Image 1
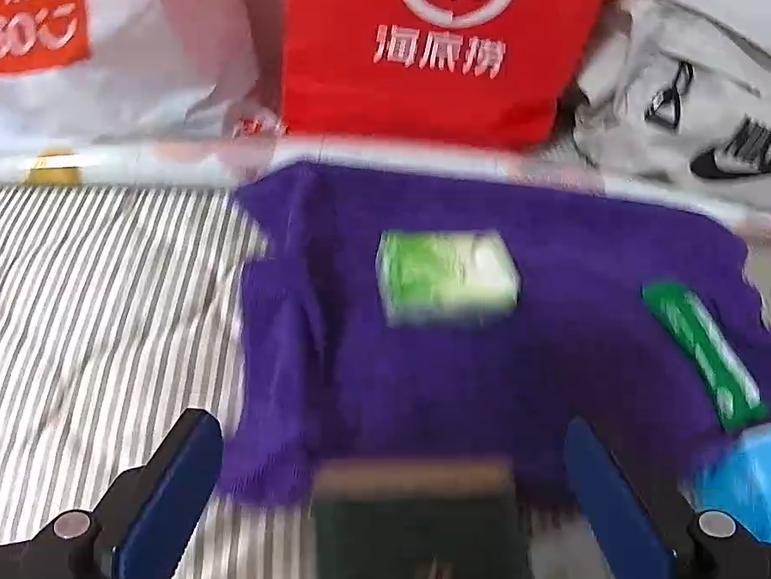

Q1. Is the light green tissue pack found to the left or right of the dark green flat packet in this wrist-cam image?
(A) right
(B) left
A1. (B) left

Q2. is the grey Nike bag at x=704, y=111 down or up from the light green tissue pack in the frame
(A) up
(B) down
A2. (A) up

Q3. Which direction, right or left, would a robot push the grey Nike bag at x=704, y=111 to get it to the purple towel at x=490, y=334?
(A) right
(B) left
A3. (B) left

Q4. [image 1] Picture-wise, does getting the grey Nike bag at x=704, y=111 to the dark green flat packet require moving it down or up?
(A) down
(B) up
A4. (A) down

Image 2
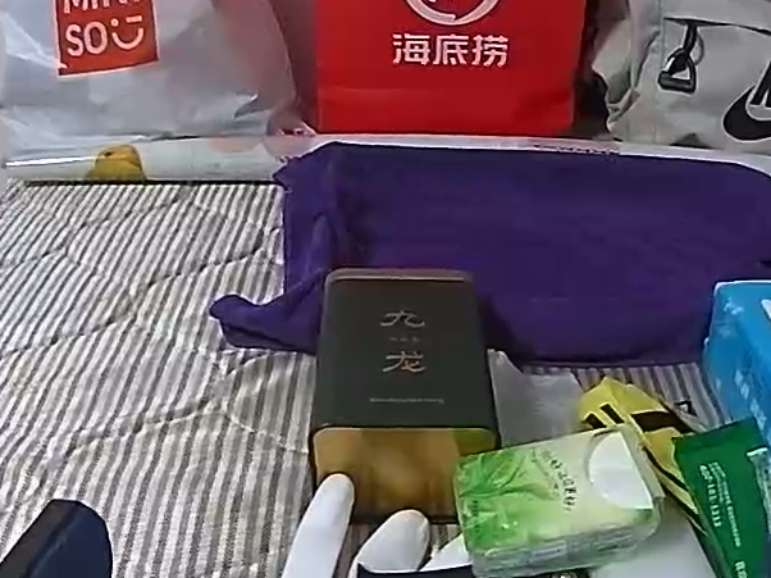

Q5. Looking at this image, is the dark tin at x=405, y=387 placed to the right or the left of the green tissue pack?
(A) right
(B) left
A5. (B) left

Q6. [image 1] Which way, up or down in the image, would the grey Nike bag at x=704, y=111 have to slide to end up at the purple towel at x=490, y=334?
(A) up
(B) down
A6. (B) down

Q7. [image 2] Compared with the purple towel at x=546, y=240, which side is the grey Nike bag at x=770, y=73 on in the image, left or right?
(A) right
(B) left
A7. (A) right

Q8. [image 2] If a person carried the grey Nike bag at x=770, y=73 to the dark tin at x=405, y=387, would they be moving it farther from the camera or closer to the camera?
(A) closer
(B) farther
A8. (A) closer

